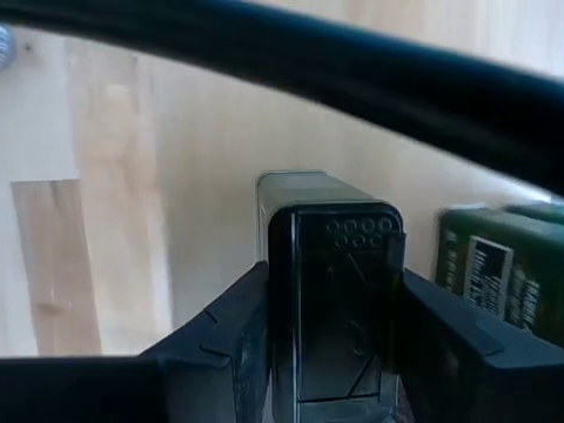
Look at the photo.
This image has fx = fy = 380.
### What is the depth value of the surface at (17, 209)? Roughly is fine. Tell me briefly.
Approximately 11 inches.

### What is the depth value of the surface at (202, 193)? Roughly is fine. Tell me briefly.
Approximately 6 inches.

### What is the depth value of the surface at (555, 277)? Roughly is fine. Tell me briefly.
Approximately 5 inches.

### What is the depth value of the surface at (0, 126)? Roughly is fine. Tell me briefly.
Approximately 10 inches.

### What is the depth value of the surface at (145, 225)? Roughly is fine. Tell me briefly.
Approximately 12 inches.

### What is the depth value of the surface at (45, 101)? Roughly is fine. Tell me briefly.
Approximately 10 inches.

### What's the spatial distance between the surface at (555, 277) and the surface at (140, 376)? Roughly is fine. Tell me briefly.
It comes to 5 inches.

